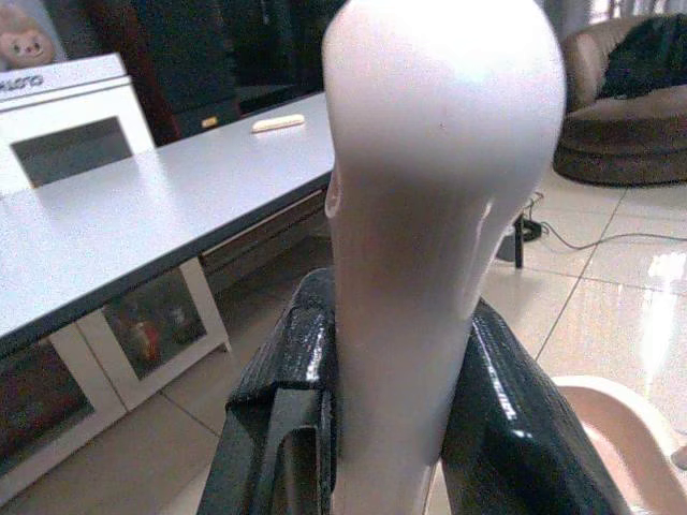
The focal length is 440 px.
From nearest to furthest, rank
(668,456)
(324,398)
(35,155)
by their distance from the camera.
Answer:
(324,398), (668,456), (35,155)

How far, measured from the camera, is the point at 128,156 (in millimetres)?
1014

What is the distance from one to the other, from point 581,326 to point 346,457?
1.192 meters

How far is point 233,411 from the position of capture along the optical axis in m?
0.062

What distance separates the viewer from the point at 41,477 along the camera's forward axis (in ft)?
3.221

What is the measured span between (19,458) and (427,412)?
1207 millimetres

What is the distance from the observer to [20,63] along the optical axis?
3.435ft

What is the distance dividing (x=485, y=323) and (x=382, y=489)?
3.7 centimetres

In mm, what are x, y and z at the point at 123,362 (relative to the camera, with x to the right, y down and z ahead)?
(-553, 263, 1075)

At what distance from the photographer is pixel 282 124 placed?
963 mm

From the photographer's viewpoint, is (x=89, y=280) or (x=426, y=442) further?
(x=89, y=280)

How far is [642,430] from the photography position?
43.4 centimetres

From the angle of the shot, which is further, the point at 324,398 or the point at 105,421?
the point at 105,421

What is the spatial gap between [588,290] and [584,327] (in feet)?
0.569

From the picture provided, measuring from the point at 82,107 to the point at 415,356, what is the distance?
3.604 feet

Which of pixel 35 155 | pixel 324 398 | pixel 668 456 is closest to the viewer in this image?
pixel 324 398

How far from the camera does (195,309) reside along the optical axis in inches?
48.13

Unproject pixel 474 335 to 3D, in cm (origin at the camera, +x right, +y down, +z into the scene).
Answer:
(2.0, 1.3, 6.9)

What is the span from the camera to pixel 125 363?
1.078 m

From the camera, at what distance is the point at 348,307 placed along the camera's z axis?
6.1 centimetres

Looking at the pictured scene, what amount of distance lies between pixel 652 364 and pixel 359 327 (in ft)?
3.760

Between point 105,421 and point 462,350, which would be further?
point 105,421

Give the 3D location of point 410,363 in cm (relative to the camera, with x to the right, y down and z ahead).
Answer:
(0.9, 1.5, 6.2)
